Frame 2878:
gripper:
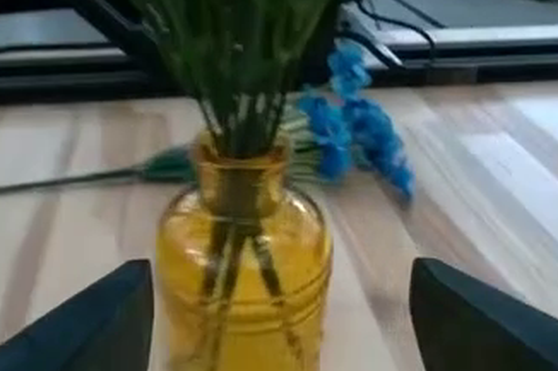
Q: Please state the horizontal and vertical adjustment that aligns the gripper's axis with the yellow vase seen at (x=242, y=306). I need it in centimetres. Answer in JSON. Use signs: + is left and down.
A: {"left_cm": 0.7, "down_cm": 4.3}
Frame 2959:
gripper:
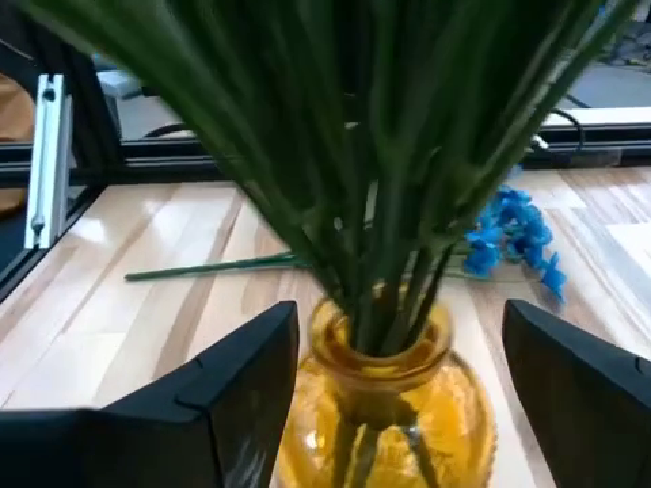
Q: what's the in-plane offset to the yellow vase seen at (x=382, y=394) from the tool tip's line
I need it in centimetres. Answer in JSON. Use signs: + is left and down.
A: {"left_cm": 0.6, "down_cm": 1.0}
